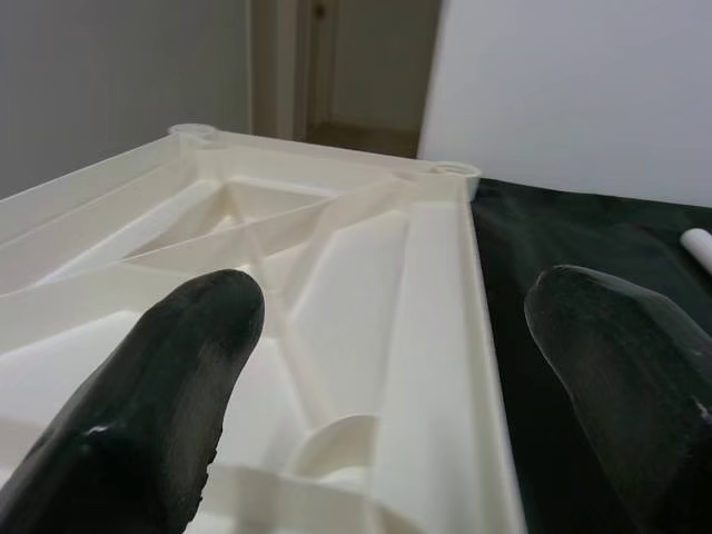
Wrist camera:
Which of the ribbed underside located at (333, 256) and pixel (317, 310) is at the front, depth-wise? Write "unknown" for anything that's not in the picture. pixel (317, 310)
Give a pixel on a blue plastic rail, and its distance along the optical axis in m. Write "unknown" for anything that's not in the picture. unknown
